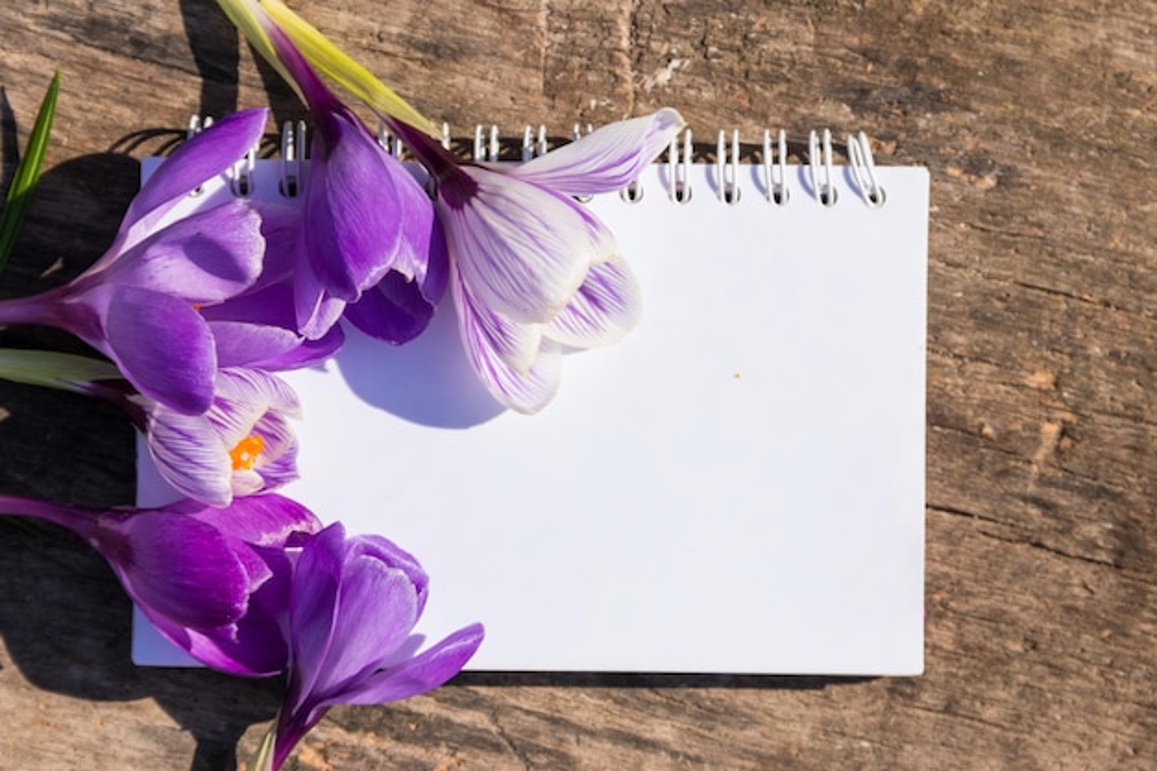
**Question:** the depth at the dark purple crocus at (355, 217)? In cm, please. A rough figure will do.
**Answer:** 30 centimeters

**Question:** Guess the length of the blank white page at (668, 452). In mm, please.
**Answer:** 162 millimeters

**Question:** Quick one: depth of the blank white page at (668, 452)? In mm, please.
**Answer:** 345 millimeters

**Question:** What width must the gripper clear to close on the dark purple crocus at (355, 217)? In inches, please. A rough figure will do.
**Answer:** 1 inch

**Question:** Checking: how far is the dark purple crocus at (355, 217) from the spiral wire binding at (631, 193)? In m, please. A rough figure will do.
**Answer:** 0.06 meters

